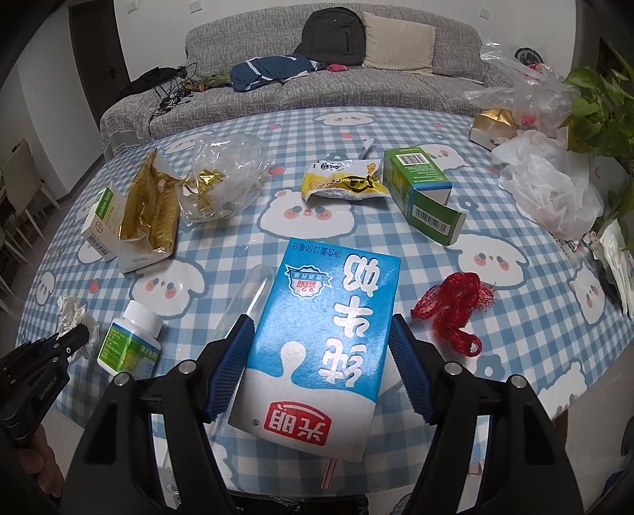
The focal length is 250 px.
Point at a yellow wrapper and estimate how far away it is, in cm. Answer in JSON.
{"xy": [345, 182], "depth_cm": 25.9}
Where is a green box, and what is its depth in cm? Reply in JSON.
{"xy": [424, 190], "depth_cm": 20.8}
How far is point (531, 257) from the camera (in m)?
0.21
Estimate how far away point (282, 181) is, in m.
0.30
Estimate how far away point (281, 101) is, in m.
0.77
